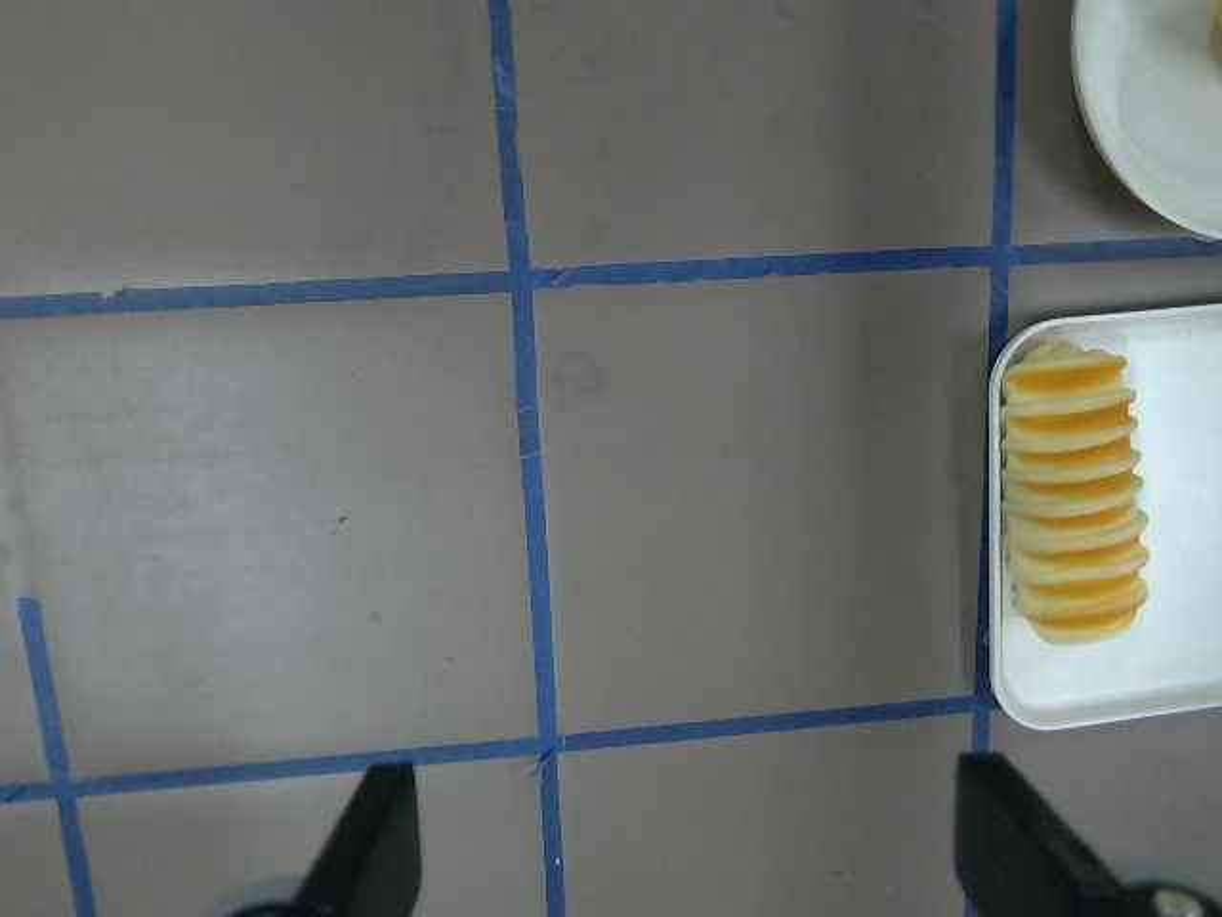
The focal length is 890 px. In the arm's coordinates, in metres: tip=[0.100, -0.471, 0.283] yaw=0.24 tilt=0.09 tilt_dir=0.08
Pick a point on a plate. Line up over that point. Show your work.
Plate: at (1159, 667)
Where the gripper would land: (587, 503)
Offset right in the image: about 0.317 m
Offset up in the image: about -0.105 m
Image right, in the arm's axes = (cos(yaw), sin(yaw)) = (cos(0.24), sin(0.24)) = (0.971, 0.238)
Image up, in the arm's axes = (-sin(yaw), cos(yaw)) = (-0.238, 0.971)
Move = offset right * image right + offset up * image up = 0.317 * (0.971, 0.238) + (-0.105) * (-0.238, 0.971) = (0.333, -0.027) m
Goal = tip + move = (0.100, -0.471) + (0.333, -0.027) = (0.433, -0.498) m
Distance to move = sqrt(0.333^2 + (-0.027)^2) = 0.334 m
Already lined up (within 0.02 m)? 0.334 >= 0.02, so no
